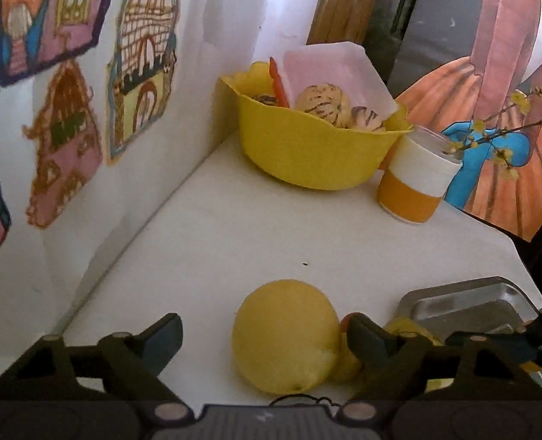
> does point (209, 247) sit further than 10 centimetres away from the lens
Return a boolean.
true
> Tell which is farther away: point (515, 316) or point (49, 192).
point (515, 316)
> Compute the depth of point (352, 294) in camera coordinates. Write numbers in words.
twenty-three centimetres
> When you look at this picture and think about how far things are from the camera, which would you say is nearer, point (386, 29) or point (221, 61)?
point (221, 61)
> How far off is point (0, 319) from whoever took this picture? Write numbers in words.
eight centimetres
